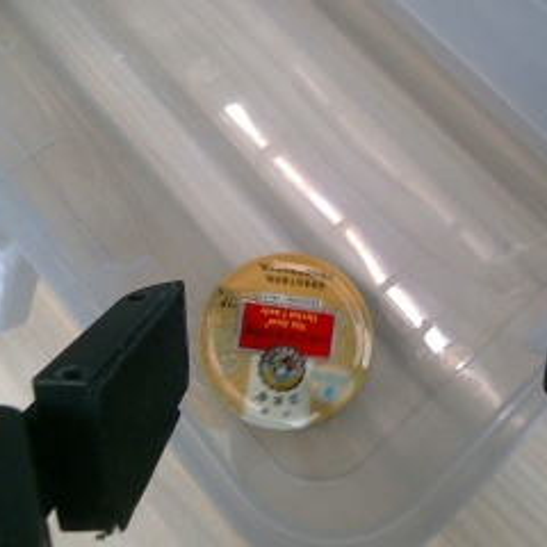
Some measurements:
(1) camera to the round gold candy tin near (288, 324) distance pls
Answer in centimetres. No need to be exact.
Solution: Approximately 20 cm.
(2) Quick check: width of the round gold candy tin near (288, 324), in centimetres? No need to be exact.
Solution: My estimate is 7 cm.
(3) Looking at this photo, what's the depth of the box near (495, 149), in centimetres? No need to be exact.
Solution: Depth: 26 cm.
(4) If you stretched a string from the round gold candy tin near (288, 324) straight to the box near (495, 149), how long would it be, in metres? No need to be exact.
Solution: 0.15 m or so.
